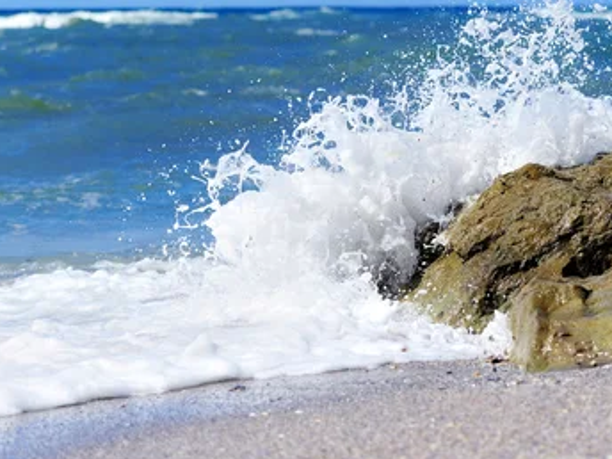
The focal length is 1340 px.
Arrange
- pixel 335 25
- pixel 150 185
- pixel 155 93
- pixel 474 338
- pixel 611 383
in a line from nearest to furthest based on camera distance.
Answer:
pixel 611 383
pixel 474 338
pixel 150 185
pixel 155 93
pixel 335 25

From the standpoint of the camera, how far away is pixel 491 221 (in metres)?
6.70

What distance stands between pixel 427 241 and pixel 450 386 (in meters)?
1.86

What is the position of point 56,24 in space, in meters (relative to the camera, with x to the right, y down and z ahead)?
(-7.75, -6.38, 42.15)

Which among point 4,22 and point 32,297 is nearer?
point 32,297

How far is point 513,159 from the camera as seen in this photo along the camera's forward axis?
7.42 metres

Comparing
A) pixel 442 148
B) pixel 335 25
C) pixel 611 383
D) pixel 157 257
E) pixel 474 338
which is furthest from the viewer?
pixel 335 25

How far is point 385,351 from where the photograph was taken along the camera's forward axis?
20.4 ft

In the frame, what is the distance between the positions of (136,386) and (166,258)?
323 centimetres

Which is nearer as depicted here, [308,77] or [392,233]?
[392,233]

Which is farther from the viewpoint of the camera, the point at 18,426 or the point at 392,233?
the point at 392,233

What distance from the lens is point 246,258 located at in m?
7.44

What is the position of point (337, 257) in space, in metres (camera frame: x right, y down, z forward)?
(0.17, 0.15, 7.25)

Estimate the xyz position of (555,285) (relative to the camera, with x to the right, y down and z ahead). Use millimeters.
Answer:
(1109, 249, 5901)

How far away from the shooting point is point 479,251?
6654mm

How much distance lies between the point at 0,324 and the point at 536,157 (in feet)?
9.96

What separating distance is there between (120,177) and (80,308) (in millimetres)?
5522

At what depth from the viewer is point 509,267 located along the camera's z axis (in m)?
6.53

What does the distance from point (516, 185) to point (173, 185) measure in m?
5.75

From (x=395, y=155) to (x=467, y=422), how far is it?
3.12 m

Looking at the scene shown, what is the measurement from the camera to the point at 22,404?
5.62 metres

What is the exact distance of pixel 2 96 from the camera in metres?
19.8

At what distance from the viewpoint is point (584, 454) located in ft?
13.0
